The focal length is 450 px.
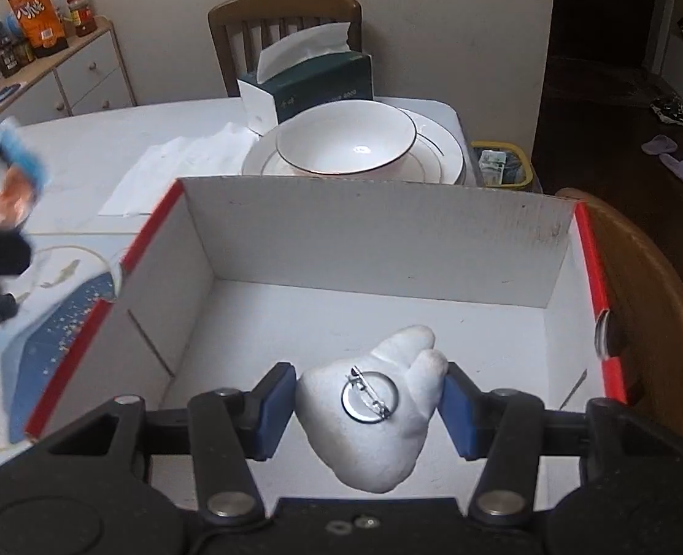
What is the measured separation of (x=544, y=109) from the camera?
2022 mm

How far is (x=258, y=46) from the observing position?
119.0 cm

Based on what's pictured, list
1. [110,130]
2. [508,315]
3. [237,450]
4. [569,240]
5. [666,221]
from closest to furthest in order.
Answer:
[237,450], [569,240], [508,315], [110,130], [666,221]

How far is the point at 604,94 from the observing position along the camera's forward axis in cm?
207.5

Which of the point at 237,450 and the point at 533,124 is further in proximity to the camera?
the point at 533,124

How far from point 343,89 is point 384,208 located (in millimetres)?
294

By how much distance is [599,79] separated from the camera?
2204 millimetres

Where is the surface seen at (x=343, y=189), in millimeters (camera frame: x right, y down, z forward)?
(1, -57, 294)

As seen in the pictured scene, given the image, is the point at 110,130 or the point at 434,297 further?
the point at 110,130

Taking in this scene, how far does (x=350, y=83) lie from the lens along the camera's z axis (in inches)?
20.82

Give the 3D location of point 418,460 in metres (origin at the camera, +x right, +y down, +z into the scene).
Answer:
(0.048, 0.116, 0.271)

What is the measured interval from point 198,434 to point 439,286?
10.95 inches

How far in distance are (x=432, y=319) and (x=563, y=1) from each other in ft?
8.972

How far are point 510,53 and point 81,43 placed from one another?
4.058ft

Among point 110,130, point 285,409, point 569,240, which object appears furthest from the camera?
point 110,130

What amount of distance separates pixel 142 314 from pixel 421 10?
1.120 metres

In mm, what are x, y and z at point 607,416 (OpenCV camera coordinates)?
(56, 30, 82)

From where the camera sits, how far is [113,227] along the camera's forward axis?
46.3cm

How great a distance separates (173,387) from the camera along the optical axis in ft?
1.050

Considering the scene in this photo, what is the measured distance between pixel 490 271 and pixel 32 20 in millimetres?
1413

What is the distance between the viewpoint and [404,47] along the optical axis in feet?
3.770

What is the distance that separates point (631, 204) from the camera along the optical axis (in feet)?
4.954

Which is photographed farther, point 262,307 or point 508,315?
point 262,307
